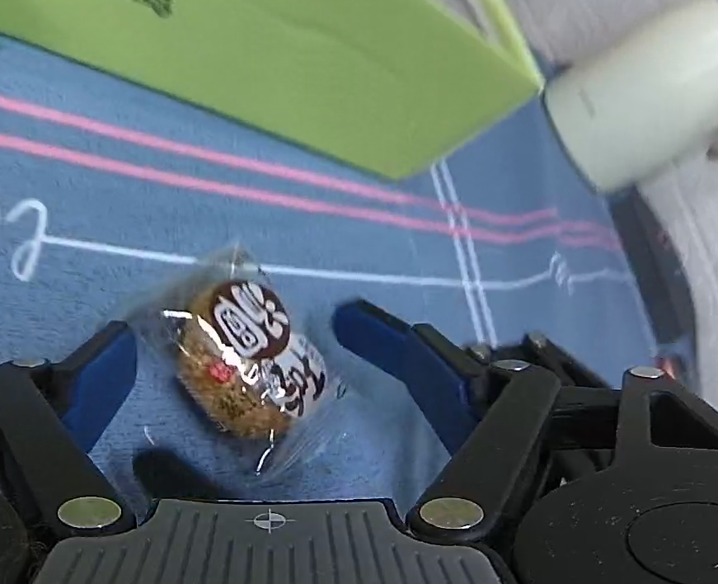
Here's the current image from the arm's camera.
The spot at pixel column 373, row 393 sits twenty-four centimetres from the camera.
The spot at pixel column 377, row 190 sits twenty-nine centimetres from the camera.
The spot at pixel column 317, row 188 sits twenty-six centimetres from the camera.
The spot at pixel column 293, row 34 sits twenty centimetres from the camera.
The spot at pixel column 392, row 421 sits twenty-four centimetres from the camera.
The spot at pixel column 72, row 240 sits seventeen centimetres from the camera.
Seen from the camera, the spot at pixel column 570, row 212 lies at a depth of fifty centimetres.
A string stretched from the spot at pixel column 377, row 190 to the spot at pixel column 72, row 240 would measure sixteen centimetres.
